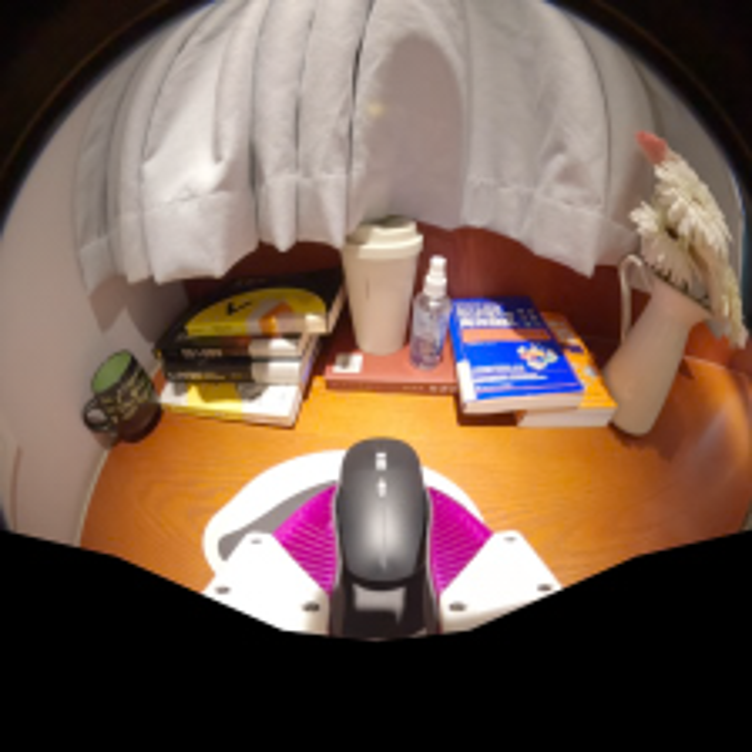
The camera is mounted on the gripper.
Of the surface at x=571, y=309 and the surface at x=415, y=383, the surface at x=415, y=383 is lower.
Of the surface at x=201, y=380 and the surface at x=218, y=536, the surface at x=201, y=380 is higher.
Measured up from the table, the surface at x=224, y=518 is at 0.000 m.
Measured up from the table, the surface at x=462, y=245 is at 0.139 m.
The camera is 0.265 m above the table.
